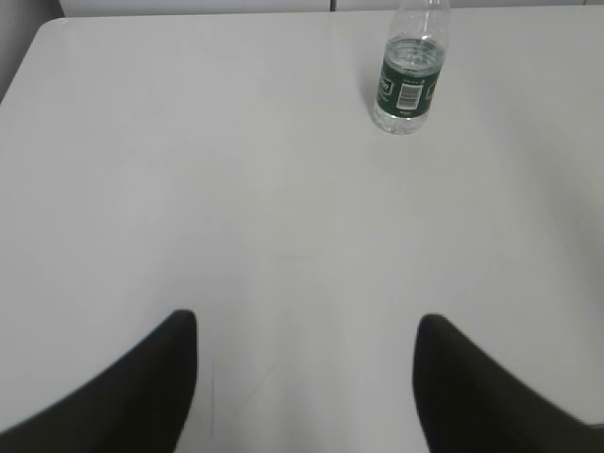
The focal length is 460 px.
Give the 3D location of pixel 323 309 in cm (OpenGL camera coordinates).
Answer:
(1.7, -7.9, -37.3)

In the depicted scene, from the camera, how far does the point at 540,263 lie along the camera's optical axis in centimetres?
40.2

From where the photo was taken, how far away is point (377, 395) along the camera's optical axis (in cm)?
32.9

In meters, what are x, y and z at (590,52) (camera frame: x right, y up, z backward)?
(0.380, 0.209, -0.618)

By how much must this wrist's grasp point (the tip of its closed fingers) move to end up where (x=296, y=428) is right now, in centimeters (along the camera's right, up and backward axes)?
(-0.6, -11.5, -19.5)

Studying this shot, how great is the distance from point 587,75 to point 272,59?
1.297 feet

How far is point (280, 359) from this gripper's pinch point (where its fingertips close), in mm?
239

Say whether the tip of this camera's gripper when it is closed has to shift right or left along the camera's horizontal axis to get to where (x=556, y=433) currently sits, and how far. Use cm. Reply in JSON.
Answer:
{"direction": "right", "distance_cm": 3.6}

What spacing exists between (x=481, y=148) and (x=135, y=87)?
0.41 meters

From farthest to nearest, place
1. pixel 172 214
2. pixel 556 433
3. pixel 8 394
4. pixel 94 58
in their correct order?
pixel 94 58, pixel 172 214, pixel 8 394, pixel 556 433

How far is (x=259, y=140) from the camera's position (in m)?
0.50

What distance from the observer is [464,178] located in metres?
0.47

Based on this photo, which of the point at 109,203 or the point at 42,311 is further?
the point at 109,203

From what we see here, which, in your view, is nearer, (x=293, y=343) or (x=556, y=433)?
(x=556, y=433)

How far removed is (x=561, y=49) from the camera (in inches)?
24.50

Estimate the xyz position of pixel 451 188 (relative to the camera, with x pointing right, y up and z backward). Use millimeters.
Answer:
(147, 22, -459)

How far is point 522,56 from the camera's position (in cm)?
61.0

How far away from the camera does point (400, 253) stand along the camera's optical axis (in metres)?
0.41

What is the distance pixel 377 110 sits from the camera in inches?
19.95

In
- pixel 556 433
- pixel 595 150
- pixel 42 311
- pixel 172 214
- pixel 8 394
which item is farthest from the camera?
pixel 595 150

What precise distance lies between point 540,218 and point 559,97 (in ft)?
0.67

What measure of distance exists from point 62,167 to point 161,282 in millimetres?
183

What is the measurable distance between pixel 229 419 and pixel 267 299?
0.09 m

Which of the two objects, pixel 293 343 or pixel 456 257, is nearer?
pixel 293 343

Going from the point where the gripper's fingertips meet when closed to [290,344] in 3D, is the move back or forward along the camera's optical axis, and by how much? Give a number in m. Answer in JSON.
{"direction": "forward", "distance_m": 0.232}

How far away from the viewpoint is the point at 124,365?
0.09 meters

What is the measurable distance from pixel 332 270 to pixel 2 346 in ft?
0.85
